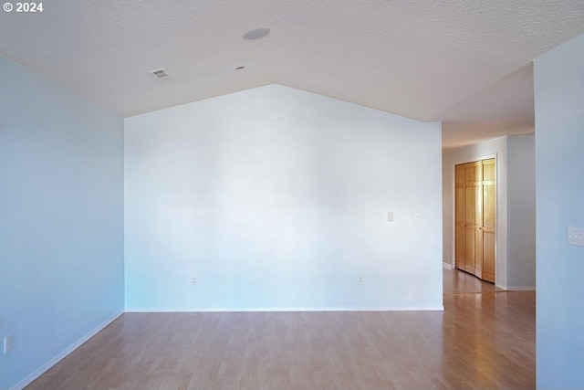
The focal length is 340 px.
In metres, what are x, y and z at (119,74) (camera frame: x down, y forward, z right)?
(-1.07, 3.04, -1.53)

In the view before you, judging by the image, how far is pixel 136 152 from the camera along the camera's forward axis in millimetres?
4430

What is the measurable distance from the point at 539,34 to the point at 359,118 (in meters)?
2.48

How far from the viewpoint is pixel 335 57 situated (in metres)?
3.14

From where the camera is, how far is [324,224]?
4469 millimetres

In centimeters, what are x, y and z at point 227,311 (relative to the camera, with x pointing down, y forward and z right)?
(150, 438, -83)

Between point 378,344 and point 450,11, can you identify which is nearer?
point 450,11

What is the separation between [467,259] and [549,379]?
481cm

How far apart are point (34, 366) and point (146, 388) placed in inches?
38.5

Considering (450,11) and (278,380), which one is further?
(278,380)

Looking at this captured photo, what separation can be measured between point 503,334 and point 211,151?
395cm

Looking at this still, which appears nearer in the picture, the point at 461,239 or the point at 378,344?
the point at 378,344

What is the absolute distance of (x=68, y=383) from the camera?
8.71ft

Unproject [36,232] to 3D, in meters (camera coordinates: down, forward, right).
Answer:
(0.30, 2.75, -2.07)

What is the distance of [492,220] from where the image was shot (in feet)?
19.1

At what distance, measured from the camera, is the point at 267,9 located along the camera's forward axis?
2393mm

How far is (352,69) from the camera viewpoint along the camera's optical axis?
11.0ft

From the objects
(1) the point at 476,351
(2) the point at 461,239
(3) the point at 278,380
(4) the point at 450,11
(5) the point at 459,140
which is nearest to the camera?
(4) the point at 450,11

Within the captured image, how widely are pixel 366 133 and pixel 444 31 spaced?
87.5 inches

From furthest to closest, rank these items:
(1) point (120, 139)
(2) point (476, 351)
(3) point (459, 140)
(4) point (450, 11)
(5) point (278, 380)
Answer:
(3) point (459, 140) > (1) point (120, 139) > (2) point (476, 351) > (5) point (278, 380) > (4) point (450, 11)

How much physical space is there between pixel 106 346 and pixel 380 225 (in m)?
3.37

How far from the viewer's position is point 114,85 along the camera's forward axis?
10.7 ft

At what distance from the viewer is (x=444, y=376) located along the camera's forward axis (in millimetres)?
2725
